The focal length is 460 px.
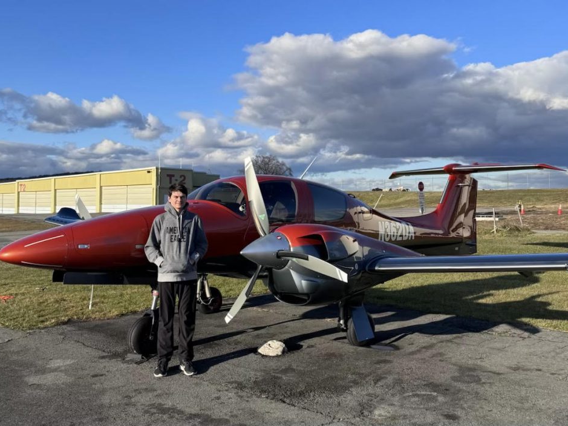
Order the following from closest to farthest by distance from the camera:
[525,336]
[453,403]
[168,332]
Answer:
[453,403] < [168,332] < [525,336]

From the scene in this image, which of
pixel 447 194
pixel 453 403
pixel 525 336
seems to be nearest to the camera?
pixel 453 403

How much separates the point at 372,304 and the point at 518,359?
3639 mm

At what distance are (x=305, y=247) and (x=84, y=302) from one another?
562 cm

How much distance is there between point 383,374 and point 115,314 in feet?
16.6

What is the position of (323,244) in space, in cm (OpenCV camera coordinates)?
(51, 41, 594)

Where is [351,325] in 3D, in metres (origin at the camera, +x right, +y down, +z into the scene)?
(0.92, 1.54, 6.36)

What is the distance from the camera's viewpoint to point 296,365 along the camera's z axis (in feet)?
18.3

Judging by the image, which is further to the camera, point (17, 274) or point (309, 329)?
point (17, 274)

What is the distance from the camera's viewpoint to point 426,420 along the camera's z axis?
4.01 m

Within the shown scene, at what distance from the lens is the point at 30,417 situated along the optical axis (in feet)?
13.3

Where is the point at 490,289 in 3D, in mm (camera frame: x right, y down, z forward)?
(4736, 1758, 10608)

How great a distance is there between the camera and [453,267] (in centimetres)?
561

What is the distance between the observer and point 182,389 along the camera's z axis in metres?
4.74

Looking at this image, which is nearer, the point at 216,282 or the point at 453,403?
the point at 453,403

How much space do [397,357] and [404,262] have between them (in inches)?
47.6

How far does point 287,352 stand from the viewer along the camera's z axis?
6.06m

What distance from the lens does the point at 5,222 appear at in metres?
41.5

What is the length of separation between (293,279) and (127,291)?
614 centimetres

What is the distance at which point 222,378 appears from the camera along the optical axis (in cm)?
509

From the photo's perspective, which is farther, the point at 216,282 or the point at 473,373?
the point at 216,282

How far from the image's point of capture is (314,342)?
654cm

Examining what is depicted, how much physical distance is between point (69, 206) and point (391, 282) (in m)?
52.5
